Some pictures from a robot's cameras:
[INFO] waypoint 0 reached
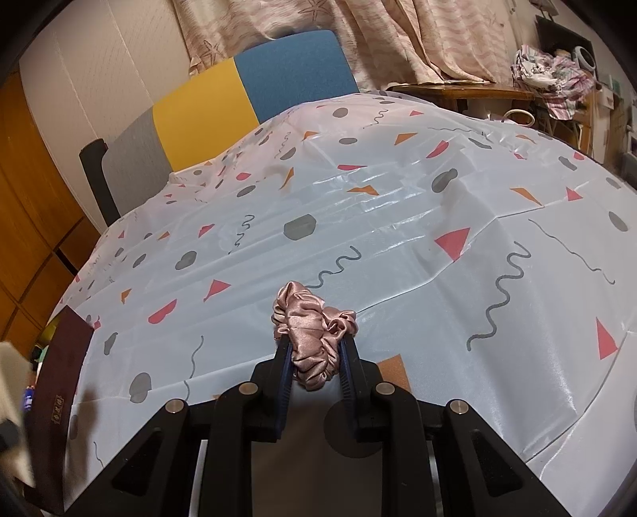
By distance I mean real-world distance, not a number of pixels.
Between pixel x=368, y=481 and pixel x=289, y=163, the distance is 368 mm.
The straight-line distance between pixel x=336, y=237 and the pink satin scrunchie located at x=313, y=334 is 101 mm.
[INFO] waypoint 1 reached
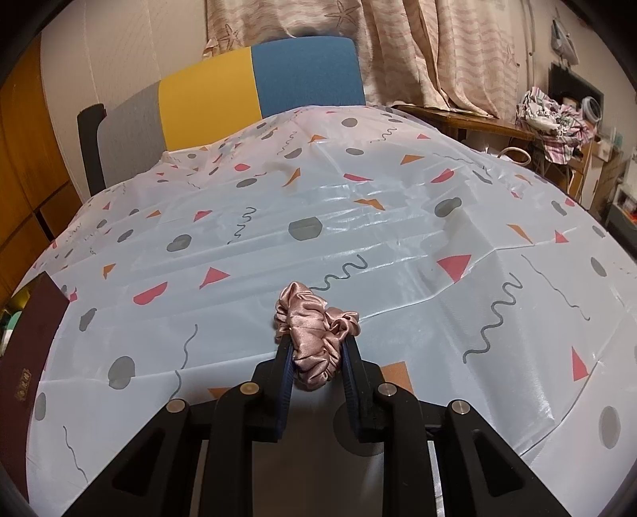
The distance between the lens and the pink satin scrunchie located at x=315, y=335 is 108 mm.
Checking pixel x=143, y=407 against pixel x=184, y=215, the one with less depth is pixel x=143, y=407.
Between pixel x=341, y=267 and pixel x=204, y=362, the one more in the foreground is pixel x=204, y=362.
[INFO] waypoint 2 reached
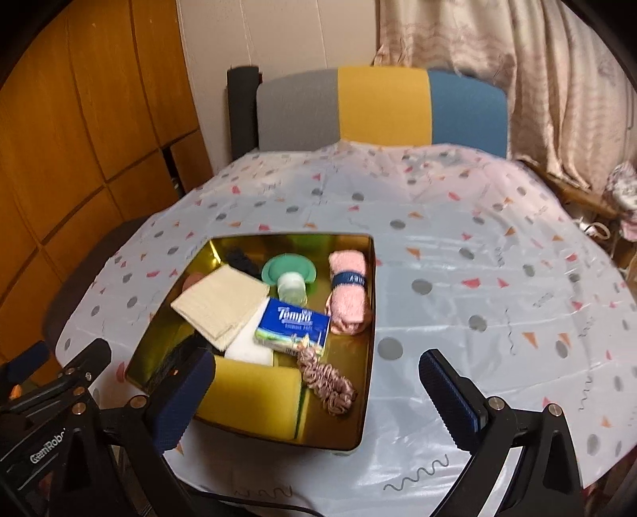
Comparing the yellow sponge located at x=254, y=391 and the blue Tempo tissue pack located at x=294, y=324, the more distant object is the blue Tempo tissue pack.
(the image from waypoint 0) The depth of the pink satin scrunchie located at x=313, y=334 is 107 mm.
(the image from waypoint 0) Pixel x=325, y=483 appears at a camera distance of 79 mm.
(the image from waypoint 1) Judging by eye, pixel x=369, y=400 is 73 mm from the camera.
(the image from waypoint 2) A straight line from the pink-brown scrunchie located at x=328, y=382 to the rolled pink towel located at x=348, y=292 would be 105 mm long.
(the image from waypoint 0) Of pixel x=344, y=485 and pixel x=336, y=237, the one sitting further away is pixel x=336, y=237.
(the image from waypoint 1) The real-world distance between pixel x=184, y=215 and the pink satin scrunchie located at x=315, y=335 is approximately 263 mm.
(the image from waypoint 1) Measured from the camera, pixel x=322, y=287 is 167 mm away.
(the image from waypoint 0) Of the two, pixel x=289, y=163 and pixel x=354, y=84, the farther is pixel x=354, y=84.
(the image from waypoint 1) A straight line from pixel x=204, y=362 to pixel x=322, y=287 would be 92 mm long.
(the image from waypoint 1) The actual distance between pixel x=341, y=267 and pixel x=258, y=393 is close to 120 mm.
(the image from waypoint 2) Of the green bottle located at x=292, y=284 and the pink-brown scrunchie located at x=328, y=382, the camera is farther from the green bottle.
